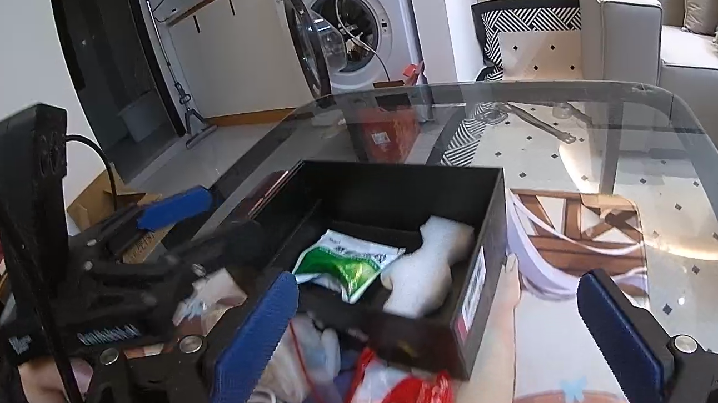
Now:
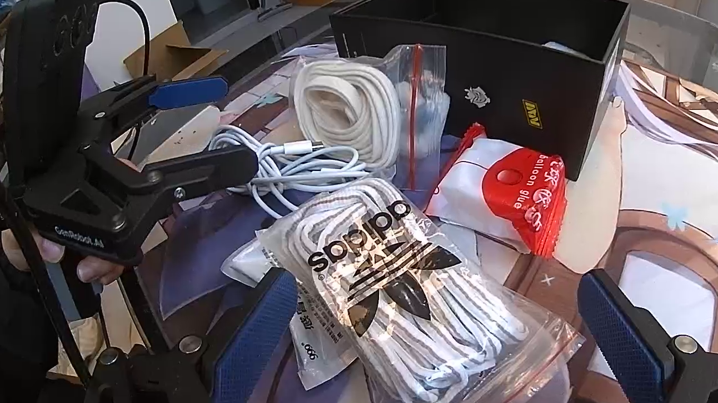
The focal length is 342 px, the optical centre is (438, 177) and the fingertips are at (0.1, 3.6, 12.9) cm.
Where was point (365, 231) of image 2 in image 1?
out of view
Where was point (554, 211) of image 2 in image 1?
out of view
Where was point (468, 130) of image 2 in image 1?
[361, 355]
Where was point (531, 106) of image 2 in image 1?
[402, 347]
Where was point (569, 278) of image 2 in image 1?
out of view
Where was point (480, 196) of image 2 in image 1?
out of view
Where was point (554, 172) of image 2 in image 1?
[435, 402]
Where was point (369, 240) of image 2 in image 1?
out of view
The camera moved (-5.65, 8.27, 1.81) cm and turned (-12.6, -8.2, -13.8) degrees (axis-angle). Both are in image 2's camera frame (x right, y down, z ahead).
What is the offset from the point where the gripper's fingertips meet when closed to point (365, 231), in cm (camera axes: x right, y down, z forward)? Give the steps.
Same point in image 1: out of view, so can't triangulate
Depth by eye ≈ 12.7 cm
Right of the camera = (x - centre x) * depth / focal length = (365 - 438) * 12.7 / 342 = -2.7 cm
Down from the camera = (y - centre y) * depth / focal length = (231 - 177) * 12.7 / 342 = 2.0 cm
From the fingertips = (right, down, depth) - fingertips = (-2.7, 2.0, 12.7) - (0.1, 3.6, 12.9) = (-2.8, -1.6, -0.2) cm
Is that point where the fingertips would close? maybe
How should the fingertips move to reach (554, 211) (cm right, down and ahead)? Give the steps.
Same point in image 1: out of view, so can't triangulate
Depth by eye ≈ 14.6 cm
Right of the camera ≈ 5.2 cm
Down from the camera ≈ 1.5 cm
From the fingertips = (right, down, depth) - fingertips = (5.2, 1.5, 14.6) - (0.1, 3.6, 12.9) = (5.1, -2.1, 1.7) cm
Is that point where the fingertips would close? no
